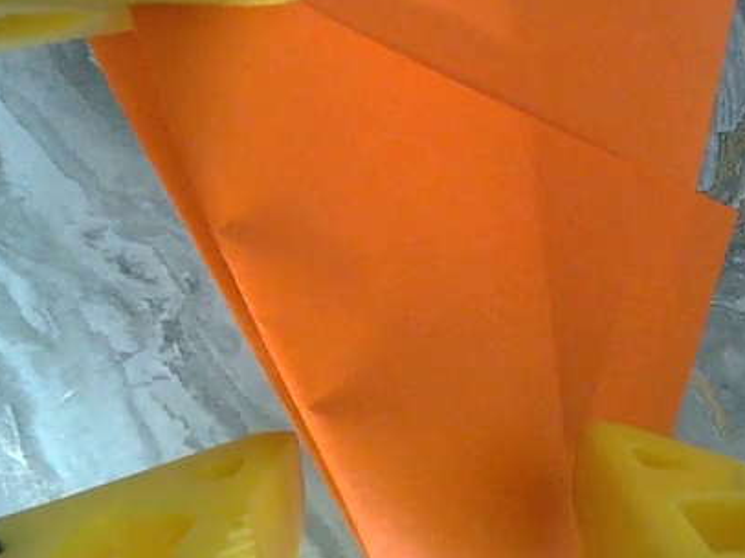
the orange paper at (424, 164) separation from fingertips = 4 cm.
